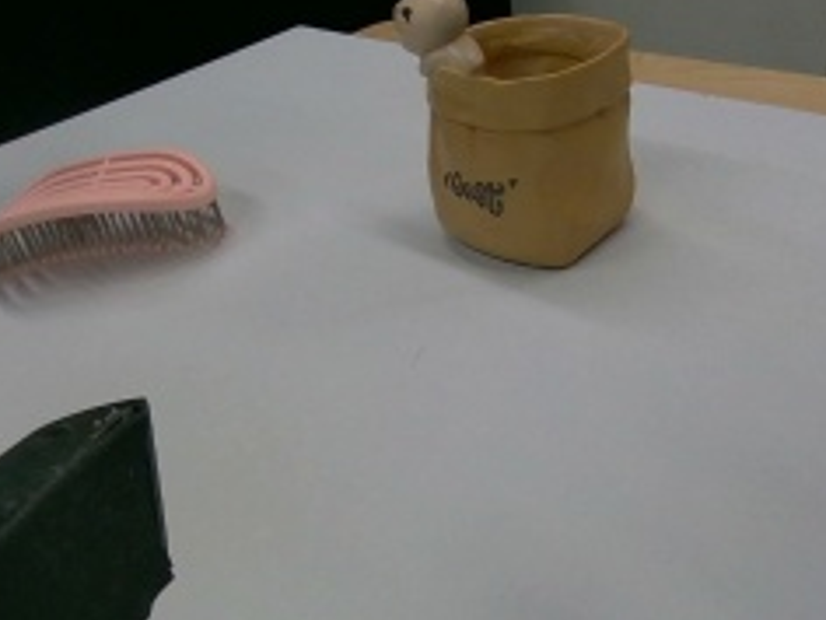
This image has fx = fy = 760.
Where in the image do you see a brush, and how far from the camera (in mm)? 71,208, 358 mm
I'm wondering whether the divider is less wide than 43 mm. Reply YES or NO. I can't tell, because I don't see any divider.
